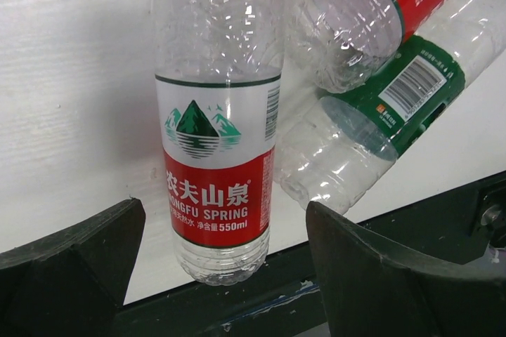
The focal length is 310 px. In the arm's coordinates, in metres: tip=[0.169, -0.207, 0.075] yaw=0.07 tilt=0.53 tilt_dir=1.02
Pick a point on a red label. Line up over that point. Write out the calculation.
Red label: pixel (219, 198)
Going straight down, the gripper lands at: (219, 197)
Gap right in the image ≈ 0.000 m
Gap up in the image ≈ -0.001 m
Image right, in the arm's axes = (cos(yaw), sin(yaw)) = (cos(0.07), sin(0.07)) = (0.998, 0.070)
Image up, in the arm's axes = (-sin(yaw), cos(yaw)) = (-0.070, 0.998)
Move = gap right × image right + gap up × image up = 0.000 × (0.998, 0.070) + (-0.001) × (-0.070, 0.998) = (0.000, -0.001) m
Target = tip + move = (0.169, -0.207) + (0.000, -0.001) = (0.169, -0.208) m
Length of the move = √(0.000² + (-0.001)²) = 0.001 m
Already lined up (within 0.02 m)? 0.001 < 0.02, so yes
